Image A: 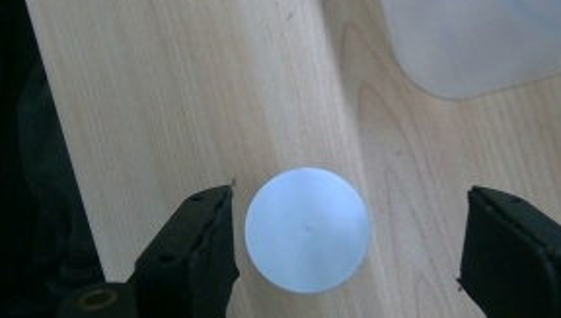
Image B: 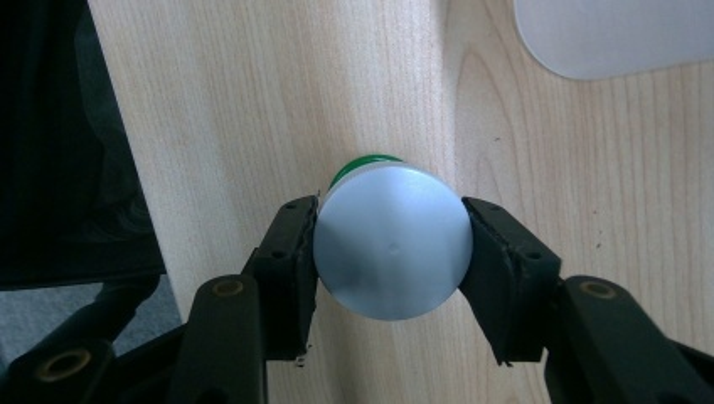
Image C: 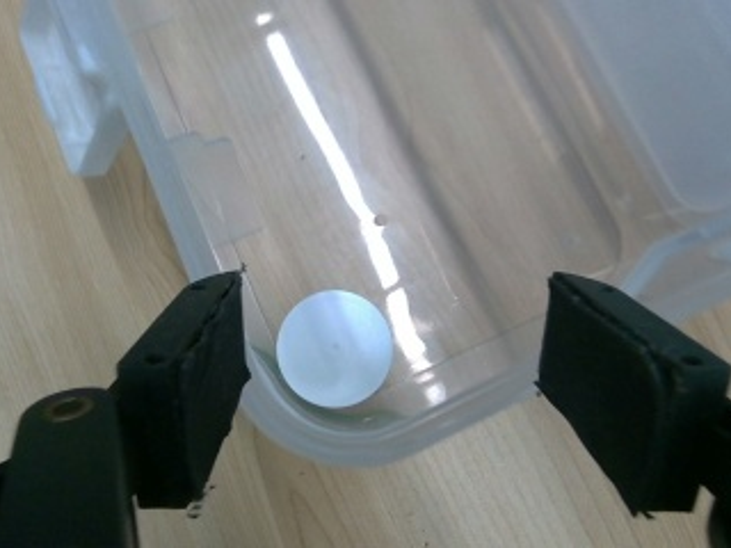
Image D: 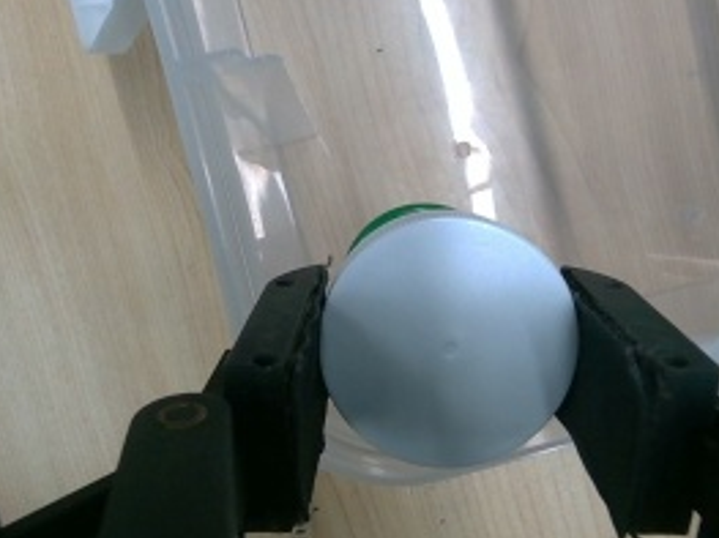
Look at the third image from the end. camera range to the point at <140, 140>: 142 millimetres.
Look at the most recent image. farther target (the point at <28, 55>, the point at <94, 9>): The point at <28, 55>.
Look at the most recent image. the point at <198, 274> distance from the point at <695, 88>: 202 millimetres.
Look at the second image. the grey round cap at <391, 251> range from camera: 84 millimetres.
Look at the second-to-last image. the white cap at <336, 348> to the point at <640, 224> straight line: 160 millimetres.
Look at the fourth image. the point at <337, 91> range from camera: 224 millimetres.
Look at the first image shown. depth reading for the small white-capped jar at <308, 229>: 133 millimetres.
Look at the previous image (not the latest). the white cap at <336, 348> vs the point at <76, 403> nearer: The point at <76, 403>.
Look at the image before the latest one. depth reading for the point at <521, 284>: 236 millimetres.
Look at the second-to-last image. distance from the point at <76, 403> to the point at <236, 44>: 225 millimetres.
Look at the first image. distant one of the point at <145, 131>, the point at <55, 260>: The point at <55, 260>.
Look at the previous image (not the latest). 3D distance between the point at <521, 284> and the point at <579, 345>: 152 millimetres.
